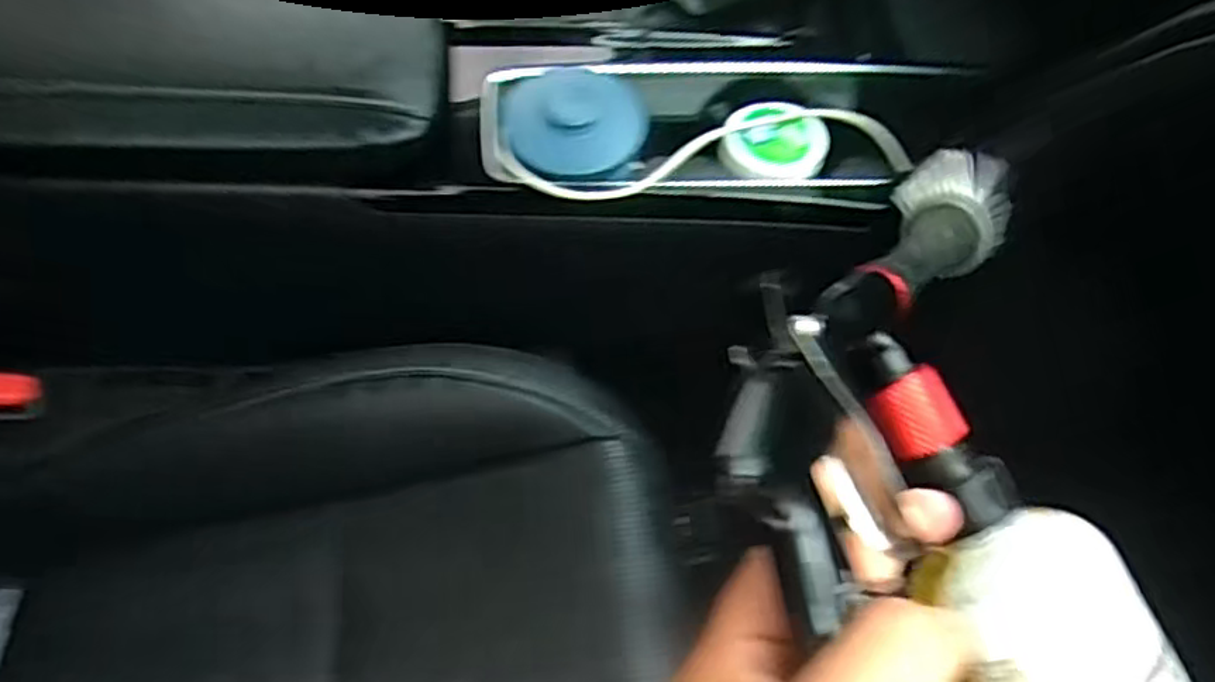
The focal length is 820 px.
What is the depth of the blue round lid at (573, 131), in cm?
45.3
